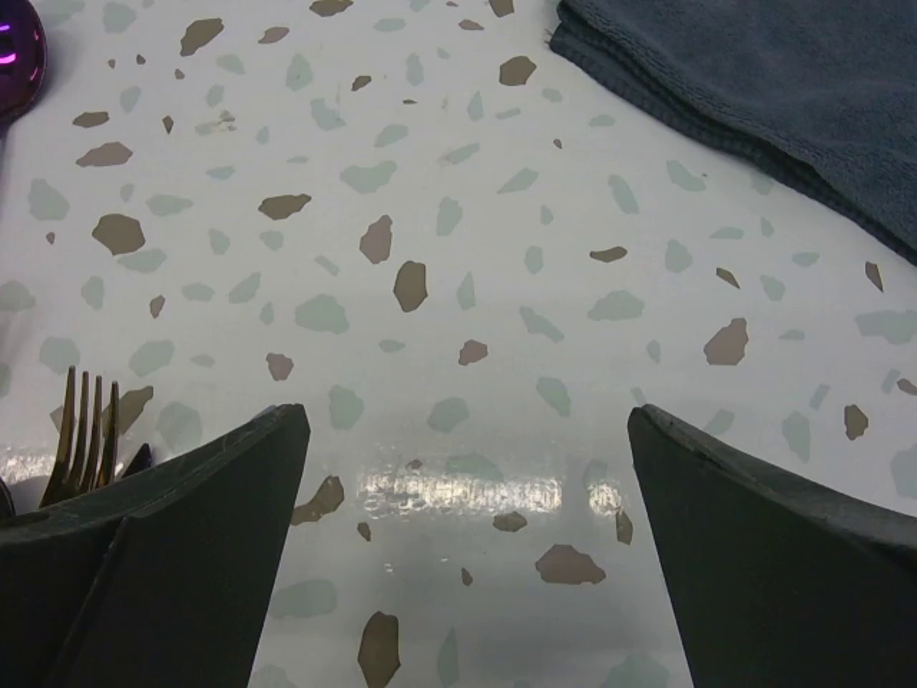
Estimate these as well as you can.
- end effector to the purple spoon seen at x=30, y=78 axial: 5.7 in
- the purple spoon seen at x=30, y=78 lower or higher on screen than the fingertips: higher
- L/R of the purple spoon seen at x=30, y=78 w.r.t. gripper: left
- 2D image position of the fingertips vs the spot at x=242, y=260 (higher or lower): lower
